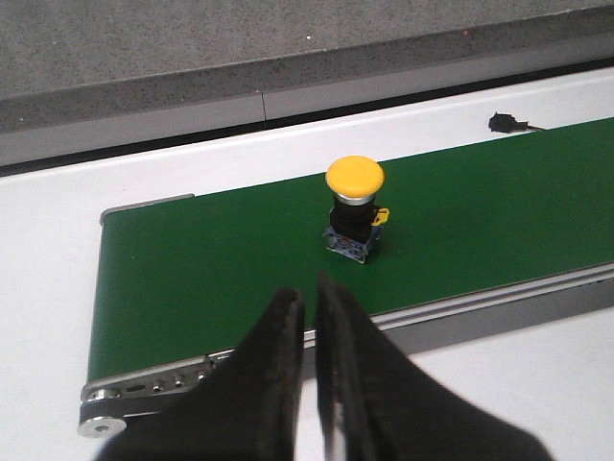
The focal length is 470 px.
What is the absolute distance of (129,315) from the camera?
0.330 m

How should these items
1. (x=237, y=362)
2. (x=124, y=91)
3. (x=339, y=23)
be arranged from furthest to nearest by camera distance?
1. (x=339, y=23)
2. (x=124, y=91)
3. (x=237, y=362)

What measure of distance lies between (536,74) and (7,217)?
2.158 ft

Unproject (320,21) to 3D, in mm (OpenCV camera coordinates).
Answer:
(16, -225, 566)

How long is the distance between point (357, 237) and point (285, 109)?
292 mm

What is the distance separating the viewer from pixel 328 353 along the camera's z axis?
0.339 feet

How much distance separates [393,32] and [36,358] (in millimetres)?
477

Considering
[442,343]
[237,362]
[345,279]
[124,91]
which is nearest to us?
[237,362]

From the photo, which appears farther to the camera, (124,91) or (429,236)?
(124,91)

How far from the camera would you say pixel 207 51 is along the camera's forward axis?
0.528 meters

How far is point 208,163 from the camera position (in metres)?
0.544

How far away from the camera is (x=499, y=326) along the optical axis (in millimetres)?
369

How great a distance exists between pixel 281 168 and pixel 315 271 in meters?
0.210

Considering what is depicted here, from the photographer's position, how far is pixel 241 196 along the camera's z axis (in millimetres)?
406

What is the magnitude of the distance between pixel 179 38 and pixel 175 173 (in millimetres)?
158

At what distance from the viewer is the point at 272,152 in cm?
55.3

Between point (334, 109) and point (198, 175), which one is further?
point (334, 109)

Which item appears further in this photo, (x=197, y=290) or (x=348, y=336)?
(x=197, y=290)

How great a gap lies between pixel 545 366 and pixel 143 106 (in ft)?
1.510

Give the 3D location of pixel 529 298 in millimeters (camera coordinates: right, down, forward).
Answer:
(160, 64, 343)

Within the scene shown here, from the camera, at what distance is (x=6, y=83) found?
0.499 m

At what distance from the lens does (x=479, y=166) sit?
0.413m

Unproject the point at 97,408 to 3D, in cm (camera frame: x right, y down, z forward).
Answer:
(-12.6, 11.9, 28.4)
